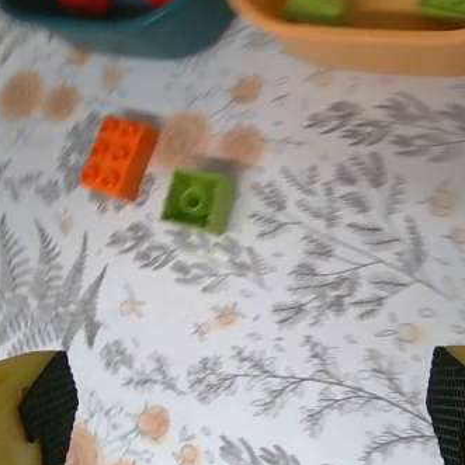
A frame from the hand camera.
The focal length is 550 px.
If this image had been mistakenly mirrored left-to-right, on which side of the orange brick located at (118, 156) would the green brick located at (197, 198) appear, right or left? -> Left.
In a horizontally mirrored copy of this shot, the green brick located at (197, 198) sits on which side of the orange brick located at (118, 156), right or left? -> Left.
